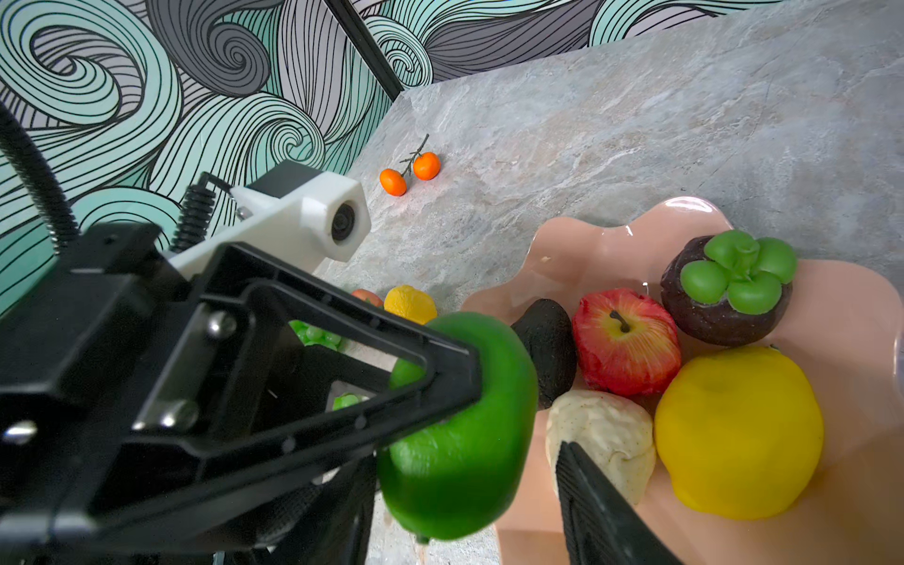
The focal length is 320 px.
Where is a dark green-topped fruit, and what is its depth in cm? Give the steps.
Pixel: (730, 275)
Edges: (713, 343), (739, 230)
Span in pixels = √((739 − 713)² + (343 − 230)²) = 116 px
Actual span ≈ 5.9 cm
Depth = focal length × actual span / span in pixels = 320 × 5.9 / 116 = 16.3 cm
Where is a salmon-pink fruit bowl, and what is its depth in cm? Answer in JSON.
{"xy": [839, 328], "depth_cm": 16.5}
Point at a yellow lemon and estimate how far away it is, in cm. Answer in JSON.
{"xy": [739, 416], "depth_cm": 15.0}
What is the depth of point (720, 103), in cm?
32.2
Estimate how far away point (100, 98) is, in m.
0.42
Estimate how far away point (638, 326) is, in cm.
19.2
